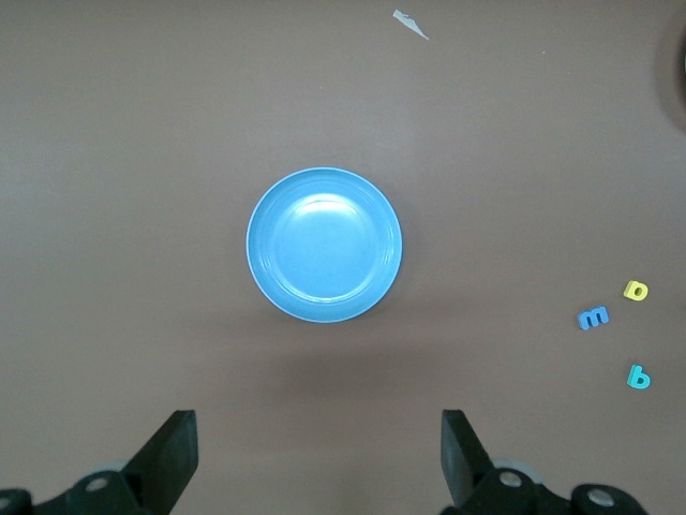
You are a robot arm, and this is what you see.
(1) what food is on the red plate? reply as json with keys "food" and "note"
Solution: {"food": null, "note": "the plate is blue, not red, and it's empty"}
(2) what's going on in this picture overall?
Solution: a gripper with two dark fingers is looking down at a plain brownish-grey surface. there's a round blue plate near the middle, some small colorful letters off to the right, and a pale scrap near the top. nothing is being held between the fingers.
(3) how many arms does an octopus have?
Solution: an octopus has eight arms.
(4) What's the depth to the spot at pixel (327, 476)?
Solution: 0.584 m
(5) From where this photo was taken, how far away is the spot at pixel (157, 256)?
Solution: 0.554 m
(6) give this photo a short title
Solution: tabletop seen from a robot gripper
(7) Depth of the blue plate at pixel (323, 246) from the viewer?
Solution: 0.547 m
